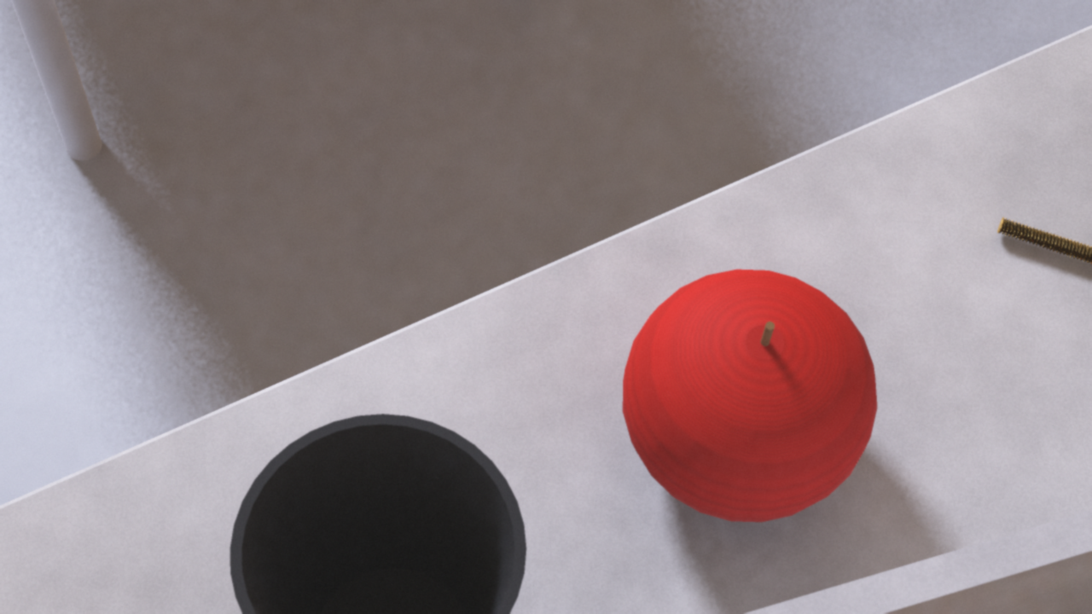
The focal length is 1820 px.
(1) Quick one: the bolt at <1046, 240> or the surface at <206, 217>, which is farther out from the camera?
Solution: surface at <206, 217>
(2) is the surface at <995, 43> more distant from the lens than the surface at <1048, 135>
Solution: Yep
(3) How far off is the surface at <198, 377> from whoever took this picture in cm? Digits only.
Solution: 134.6
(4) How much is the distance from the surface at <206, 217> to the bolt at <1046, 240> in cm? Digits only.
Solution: 91.7
